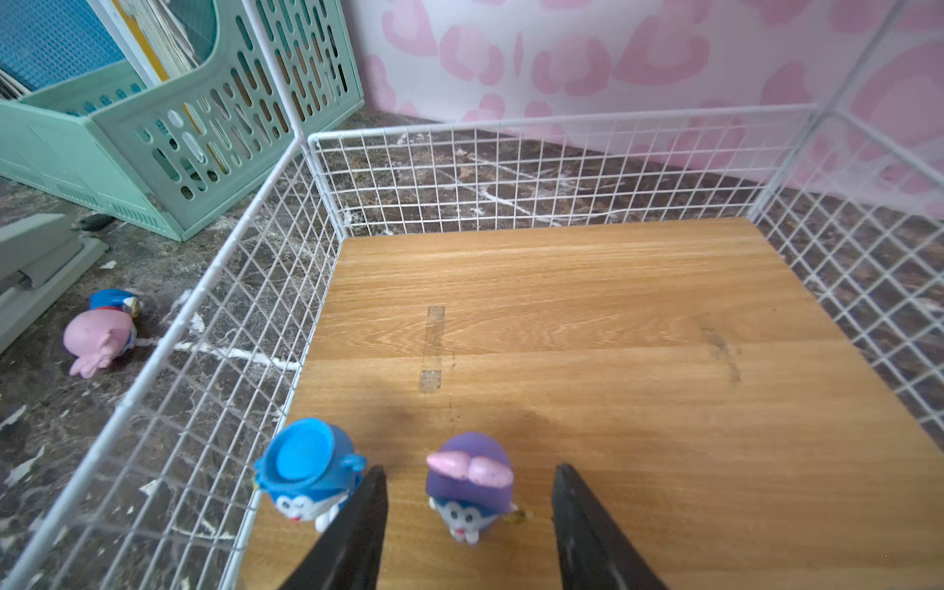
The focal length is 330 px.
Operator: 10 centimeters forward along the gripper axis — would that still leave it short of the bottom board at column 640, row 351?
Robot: Nope.
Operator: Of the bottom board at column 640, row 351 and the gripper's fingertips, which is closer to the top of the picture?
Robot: The bottom board at column 640, row 351.
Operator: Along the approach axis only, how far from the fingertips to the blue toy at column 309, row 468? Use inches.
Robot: 0.4 inches.
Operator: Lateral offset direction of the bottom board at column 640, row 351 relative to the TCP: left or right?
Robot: Right.
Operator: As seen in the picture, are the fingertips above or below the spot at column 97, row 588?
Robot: Above.
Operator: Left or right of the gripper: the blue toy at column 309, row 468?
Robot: Left.
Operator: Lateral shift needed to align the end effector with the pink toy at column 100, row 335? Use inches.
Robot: Left by 8.2 inches.
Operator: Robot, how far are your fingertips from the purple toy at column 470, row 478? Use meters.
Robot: 0.003 meters.
